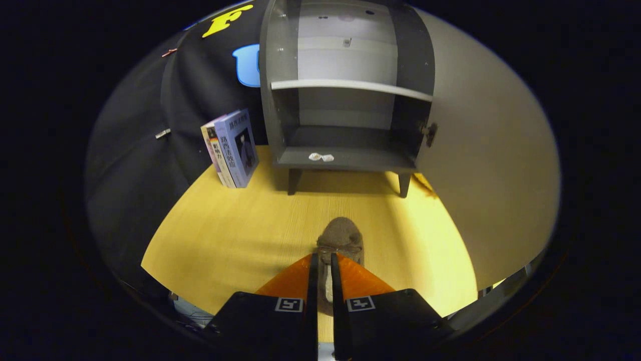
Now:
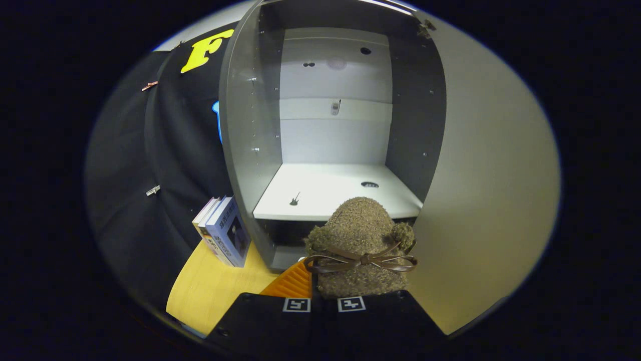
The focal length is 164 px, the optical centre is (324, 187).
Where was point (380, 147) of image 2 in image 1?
[390, 76]
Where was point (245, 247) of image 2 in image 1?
[252, 166]
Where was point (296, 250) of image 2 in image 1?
[307, 151]
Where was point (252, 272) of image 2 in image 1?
[254, 193]
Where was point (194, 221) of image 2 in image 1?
[204, 128]
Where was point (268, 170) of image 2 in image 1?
[286, 76]
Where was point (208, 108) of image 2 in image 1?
[228, 56]
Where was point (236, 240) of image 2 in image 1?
[243, 153]
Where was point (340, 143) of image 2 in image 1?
[352, 69]
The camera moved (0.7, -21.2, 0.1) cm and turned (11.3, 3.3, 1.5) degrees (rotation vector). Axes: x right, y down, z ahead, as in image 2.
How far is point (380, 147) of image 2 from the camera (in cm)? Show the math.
In image 1: (390, 76)
Lens distortion: too large to triangulate
Depth by eye ≈ 50.6 cm
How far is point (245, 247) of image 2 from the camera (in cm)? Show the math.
In image 1: (252, 166)
Lens distortion: too large to triangulate
Depth by eye ≈ 49.3 cm
